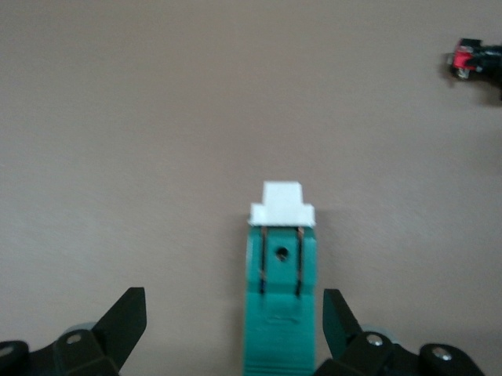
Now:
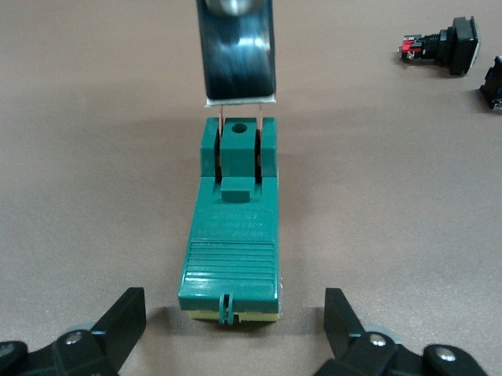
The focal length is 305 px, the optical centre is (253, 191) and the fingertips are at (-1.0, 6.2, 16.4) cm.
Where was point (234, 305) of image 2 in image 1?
out of view
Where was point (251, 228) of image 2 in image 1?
[293, 352]
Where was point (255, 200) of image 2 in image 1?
[295, 322]
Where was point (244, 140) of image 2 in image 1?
[285, 271]
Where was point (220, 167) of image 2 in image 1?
[264, 281]
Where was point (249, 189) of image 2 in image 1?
[290, 307]
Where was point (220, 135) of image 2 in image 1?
[263, 251]
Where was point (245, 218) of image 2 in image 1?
[288, 342]
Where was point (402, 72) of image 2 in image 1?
[449, 93]
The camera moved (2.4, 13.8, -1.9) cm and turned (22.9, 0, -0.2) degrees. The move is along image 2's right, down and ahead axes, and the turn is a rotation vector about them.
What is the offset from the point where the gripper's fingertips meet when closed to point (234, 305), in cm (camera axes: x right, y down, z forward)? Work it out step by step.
Match in image 1: out of view, so can't triangulate
Depth by eye ≈ 12.7 cm
Right of the camera = (x - centre x) × depth / focal length = (234 - 253) × 12.7 / 305 = -0.8 cm
Down from the camera = (y - centre y) × depth / focal length = (305 - 191) × 12.7 / 305 = 4.7 cm
From the fingertips = (right, down, depth) - fingertips = (-0.8, 4.7, 12.7) - (-1.0, 6.2, 16.4) = (0.2, -1.5, -3.7) cm
Is that point where the fingertips would close? maybe
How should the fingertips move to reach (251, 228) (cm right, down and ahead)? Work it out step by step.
Match in image 1: (293, 352)
Lens distortion: small
With the camera's turn undone = (293, 352) rotated by (-22.9, 0, 0.2) degrees = (308, 564)
Shift in y = 564 - 228 = 336 px
Pixels from centre = 564 - 191 = 373 px
Depth = (focal length × move down - pixels from centre × move ahead) / shift = (305 × 13.8 - 373 × (-1.9)) / 336 = (4209 - (-708.7)) / 336 = 4917.7 / 336 = 14.6 cm
Right of the camera = (x - centre x) × depth / focal length = (251 - 253) × 14.6 / 305 = -0.1 cm
Down from the camera = (y - centre y) × depth / focal length = (228 - 191) × 14.6 / 305 = 1.8 cm
From the fingertips = (right, down, depth) - fingertips = (-0.1, 1.8, 14.6) - (-1.0, 6.2, 16.4) = (0.9, -4.4, -1.8) cm
Is that point where the fingertips would close? no
